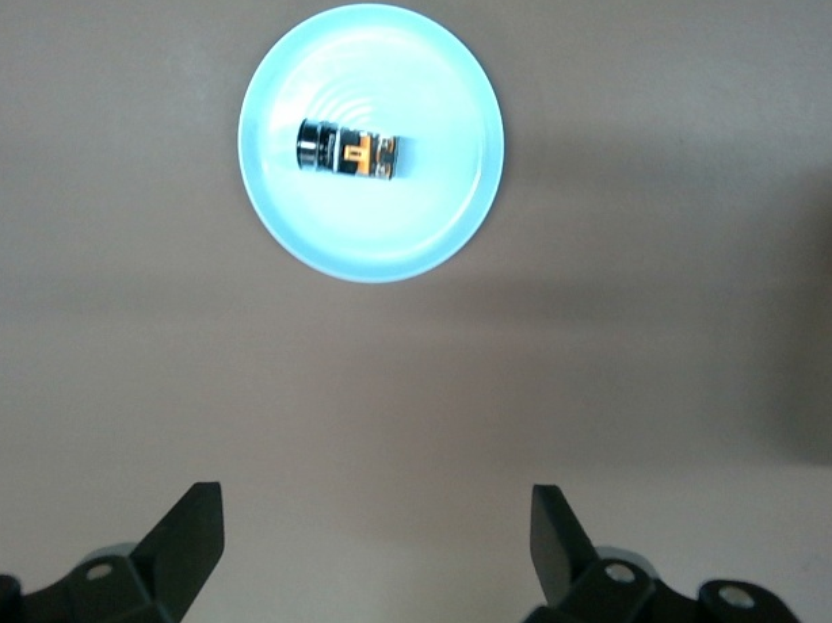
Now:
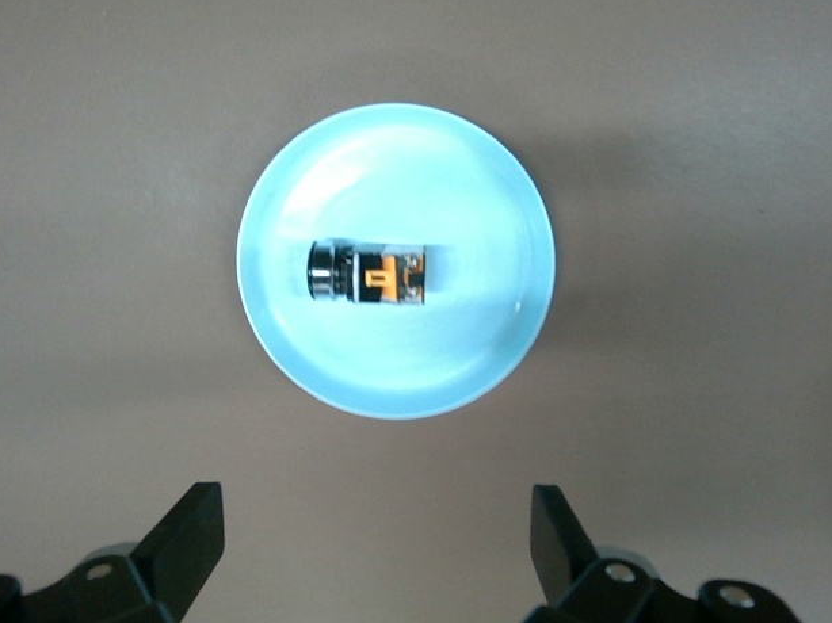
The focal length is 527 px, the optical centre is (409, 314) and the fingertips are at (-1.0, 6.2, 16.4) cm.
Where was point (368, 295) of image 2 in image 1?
[345, 167]
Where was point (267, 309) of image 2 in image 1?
[261, 175]
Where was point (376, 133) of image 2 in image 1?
[365, 31]
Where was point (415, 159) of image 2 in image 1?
[396, 57]
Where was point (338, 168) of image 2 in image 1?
[332, 60]
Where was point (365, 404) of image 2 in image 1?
[337, 265]
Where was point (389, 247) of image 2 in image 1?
[368, 131]
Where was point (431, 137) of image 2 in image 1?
[409, 39]
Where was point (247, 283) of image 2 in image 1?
[246, 150]
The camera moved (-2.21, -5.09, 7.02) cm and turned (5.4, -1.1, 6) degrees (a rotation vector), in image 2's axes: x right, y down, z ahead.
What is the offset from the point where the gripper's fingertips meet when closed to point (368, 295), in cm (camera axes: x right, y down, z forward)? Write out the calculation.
In image 1: (345, 167)
Lens distortion: small
With the camera's turn undone = (345, 167) rotated by (-5.4, 1.1, -6) degrees = (344, 226)
Shift in y = 226 - 295 = -69 px
Pixels from centre = 226 - 314 = -88 px
Depth = (focal length * move down - pixels from centre * move ahead) / shift = (527 * (-5.09) - (-88) * 7.02) / (-69) = (-2682.43 - (-617.76)) / (-69) = -2064.67 / (-69) = 29.9 cm
Right of the camera = (x - centre x) * depth / focal length = (368 - 409) * 29.9 / 527 = -2.3 cm
Down from the camera = (y - centre y) * depth / focal length = (295 - 314) * 29.9 / 527 = -1.1 cm
Offset = (right, down, depth) - fingertips = (-2.3, -1.1, 29.9) - (-1.0, 6.2, 16.4) = (-1.3, -7.3, 13.5) cm
Is that point where the fingertips would close? no
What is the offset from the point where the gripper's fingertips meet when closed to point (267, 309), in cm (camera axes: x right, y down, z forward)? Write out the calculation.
In image 1: (261, 175)
Lens distortion: small
With the camera's turn undone = (261, 175) rotated by (-5.4, 1.1, -6) degrees = (264, 243)
Shift in y = 243 - 309 = -66 px
Pixels from centre = 243 - 314 = -71 px
Depth = (focal length * move down - pixels from centre * move ahead) / shift = (527 * (-5.09) - (-71) * 7.02) / (-66) = (-2682.43 - (-498.42)) / (-66) = -2184.01 / (-66) = 33.1 cm
Right of the camera = (x - centre x) * depth / focal length = (267 - 409) * 33.1 / 527 = -8.9 cm
Down from the camera = (y - centre y) * depth / focal length = (309 - 314) * 33.1 / 527 = -0.3 cm
Offset = (right, down, depth) - fingertips = (-8.9, -0.3, 33.1) - (-1.0, 6.2, 16.4) = (-7.9, -6.5, 16.7) cm
Is that point where the fingertips would close? no
